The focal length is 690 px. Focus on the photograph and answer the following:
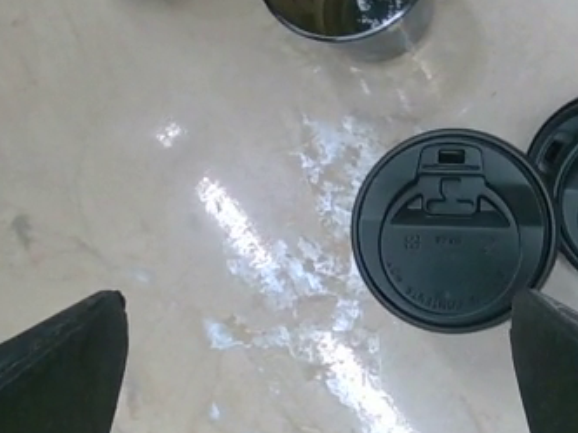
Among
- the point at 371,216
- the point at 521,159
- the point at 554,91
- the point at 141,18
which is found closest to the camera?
the point at 521,159

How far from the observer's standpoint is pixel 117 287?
453mm

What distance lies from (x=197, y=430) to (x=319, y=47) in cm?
24.9

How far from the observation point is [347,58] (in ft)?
1.345

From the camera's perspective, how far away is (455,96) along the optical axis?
389 mm

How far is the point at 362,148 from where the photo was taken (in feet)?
1.330

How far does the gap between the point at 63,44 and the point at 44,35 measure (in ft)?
0.057

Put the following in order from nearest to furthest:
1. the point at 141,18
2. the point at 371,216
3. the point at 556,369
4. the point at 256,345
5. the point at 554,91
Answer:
the point at 556,369, the point at 371,216, the point at 554,91, the point at 256,345, the point at 141,18

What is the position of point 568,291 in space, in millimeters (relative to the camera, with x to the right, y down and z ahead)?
(152, 41, 365)

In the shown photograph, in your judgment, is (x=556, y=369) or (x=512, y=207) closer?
(x=556, y=369)

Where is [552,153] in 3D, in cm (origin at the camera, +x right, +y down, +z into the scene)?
(13.8, -3.3, 35.1)

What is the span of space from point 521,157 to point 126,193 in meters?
0.269

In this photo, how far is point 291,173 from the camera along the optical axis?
0.418 meters

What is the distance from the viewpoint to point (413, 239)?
0.964ft

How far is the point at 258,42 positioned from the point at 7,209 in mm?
211

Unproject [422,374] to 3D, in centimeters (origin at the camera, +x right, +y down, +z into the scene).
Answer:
(7.6, 9.1, 38.8)

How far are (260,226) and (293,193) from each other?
0.096 ft

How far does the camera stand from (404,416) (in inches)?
15.36

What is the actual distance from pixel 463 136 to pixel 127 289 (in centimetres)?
25.5

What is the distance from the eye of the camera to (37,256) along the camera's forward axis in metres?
0.474

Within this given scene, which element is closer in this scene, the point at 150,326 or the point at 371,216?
the point at 371,216

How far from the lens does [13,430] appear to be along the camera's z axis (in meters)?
0.096
